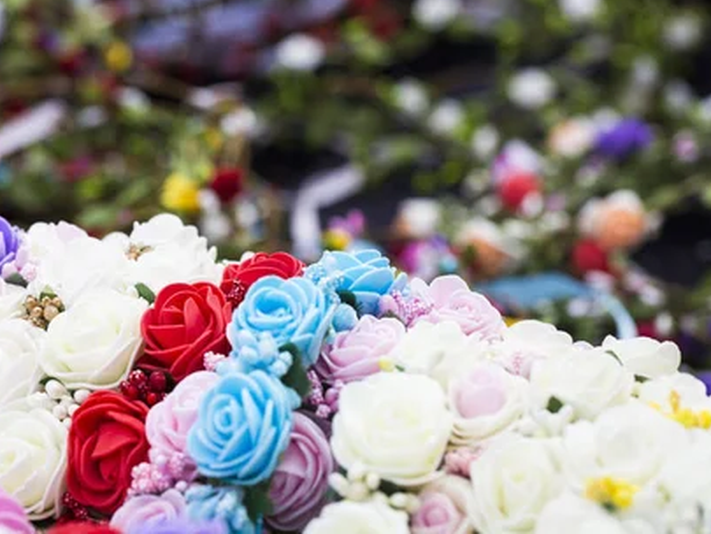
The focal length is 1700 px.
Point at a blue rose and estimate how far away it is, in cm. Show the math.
Position in the image: (243, 427)
Edges: (213, 476), (272, 376)
Apparent span = √((272 - 213)² + (476 - 376)²) = 116 px
True span ≈ 3.4 cm
Distance from the camera = focal length · true span / apparent span = 1700 · 3.4 / 116 = 49.8 cm
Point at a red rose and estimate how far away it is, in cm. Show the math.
Position in the image: (106, 450)
Edges: (93, 508), (116, 394)
Apparent span = √((116 - 93)² + (508 - 394)²) = 116 px
True span ≈ 3.6 cm
Distance from the camera = focal length · true span / apparent span = 1700 · 3.6 / 116 = 52.8 cm
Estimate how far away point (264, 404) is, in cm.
49.9
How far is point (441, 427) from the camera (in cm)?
49.4
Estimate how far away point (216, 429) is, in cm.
49.7
